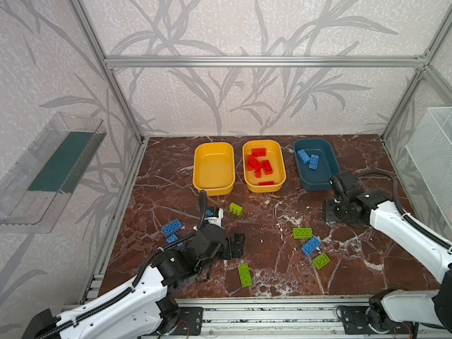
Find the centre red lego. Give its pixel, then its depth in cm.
(251, 160), 107.4 cm
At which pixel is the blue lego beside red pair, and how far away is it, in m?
(305, 158), 1.125 m
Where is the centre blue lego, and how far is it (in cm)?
(310, 246), 88.0 cm
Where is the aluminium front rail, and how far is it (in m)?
(201, 319), 0.748 m
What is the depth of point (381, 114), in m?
1.188
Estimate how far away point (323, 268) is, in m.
0.841
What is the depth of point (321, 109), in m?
1.166
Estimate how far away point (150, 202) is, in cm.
100.8
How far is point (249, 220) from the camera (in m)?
0.962
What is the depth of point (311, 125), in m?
1.232
